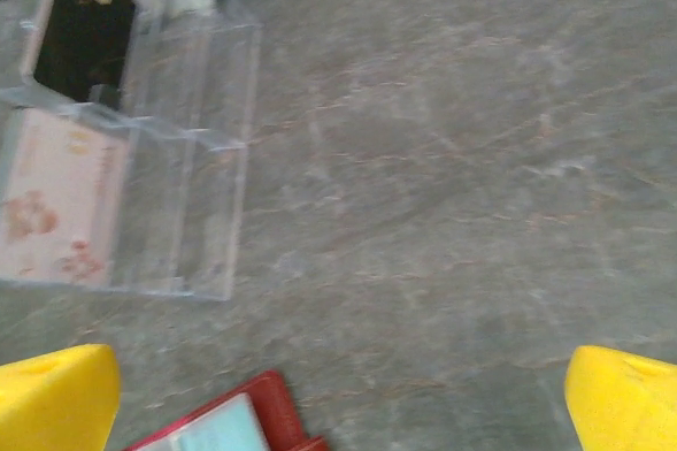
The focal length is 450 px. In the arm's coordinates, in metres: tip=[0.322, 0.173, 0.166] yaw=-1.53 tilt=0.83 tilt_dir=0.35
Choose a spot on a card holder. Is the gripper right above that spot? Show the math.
Card holder: pixel (228, 444)
Spot straight below the gripper: (435, 357)
Offset right in the picture ~ -0.108 m
Offset up in the picture ~ -0.045 m
Picture right, in the arm's axes = (cos(yaw), sin(yaw)) = (cos(-1.53), sin(-1.53)) = (0.041, -0.999)
Picture up, in the arm's axes = (-sin(yaw), cos(yaw)) = (0.999, 0.041)
Move = offset right * picture right + offset up * picture up = -0.108 * (0.041, -0.999) + (-0.045) * (0.999, 0.041) = (-0.049, 0.106) m
New position = tip + move = (0.322, 0.173) + (-0.049, 0.106) = (0.273, 0.279) m
Distance to move = sqrt((-0.049)**2 + 0.106**2) = 0.117 m
Lined up (within 0.02 m)? 0.117 >= 0.02, so no
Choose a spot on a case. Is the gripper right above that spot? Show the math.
Case: pixel (187, 157)
Spot straight below the gripper: (435, 357)
Offset right in the picture ~ -0.161 m
Offset up in the picture ~ 0.130 m
Picture right, in the arm's axes = (cos(yaw), sin(yaw)) = (cos(-1.53), sin(-1.53)) = (0.041, -0.999)
Picture up, in the arm's axes = (-sin(yaw), cos(yaw)) = (0.999, 0.041)
Move = offset right * picture right + offset up * picture up = -0.161 * (0.041, -0.999) + 0.130 * (0.999, 0.041) = (0.123, 0.166) m
New position = tip + move = (0.322, 0.173) + (0.123, 0.166) = (0.445, 0.339) m
Distance to move = sqrt(0.123**2 + 0.166**2) = 0.207 m
Lined up (within 0.02 m)? 0.207 >= 0.02, so no
